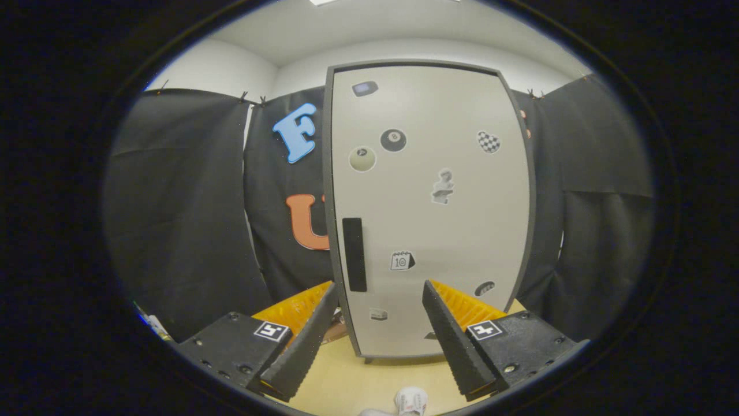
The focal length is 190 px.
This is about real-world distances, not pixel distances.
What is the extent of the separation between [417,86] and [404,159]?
0.603 ft

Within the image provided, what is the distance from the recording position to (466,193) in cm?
29.1

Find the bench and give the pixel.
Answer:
(369,384)

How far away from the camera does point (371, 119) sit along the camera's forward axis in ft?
0.983

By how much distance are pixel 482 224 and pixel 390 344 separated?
1.299 ft

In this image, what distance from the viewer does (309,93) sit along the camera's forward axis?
2.641ft

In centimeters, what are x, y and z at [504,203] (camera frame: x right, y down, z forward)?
(24.0, -1.5, 28.1)

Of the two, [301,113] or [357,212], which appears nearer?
[357,212]

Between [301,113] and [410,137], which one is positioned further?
[301,113]

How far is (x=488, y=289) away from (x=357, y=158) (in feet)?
1.303

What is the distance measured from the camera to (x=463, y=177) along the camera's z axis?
0.289 metres

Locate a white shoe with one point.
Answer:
(411, 400)

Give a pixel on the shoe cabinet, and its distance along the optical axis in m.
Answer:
(430, 214), 0.304 m

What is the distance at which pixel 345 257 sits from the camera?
0.335m

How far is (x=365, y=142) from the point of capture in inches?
12.06

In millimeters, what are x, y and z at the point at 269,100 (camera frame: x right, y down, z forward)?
(-683, -810, 842)

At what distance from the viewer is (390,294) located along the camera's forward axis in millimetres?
330

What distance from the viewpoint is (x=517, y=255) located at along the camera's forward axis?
0.935 ft

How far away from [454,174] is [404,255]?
182 mm

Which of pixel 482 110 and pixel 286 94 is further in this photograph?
pixel 286 94
